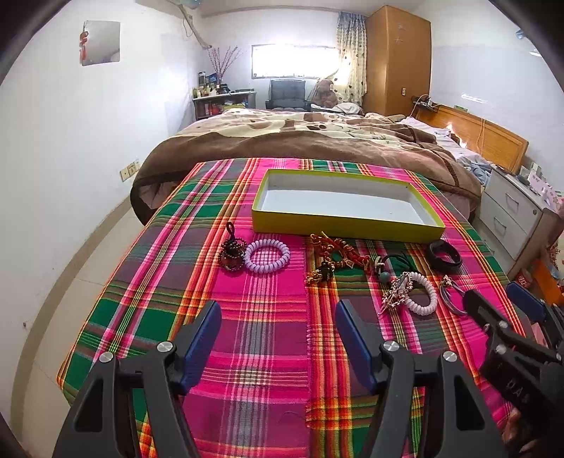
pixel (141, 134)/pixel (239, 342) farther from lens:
pixel (141, 134)
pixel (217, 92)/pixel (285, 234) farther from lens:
pixel (217, 92)
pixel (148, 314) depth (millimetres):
183
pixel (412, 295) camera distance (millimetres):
205
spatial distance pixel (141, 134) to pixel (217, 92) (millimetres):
1363
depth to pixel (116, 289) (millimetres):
200
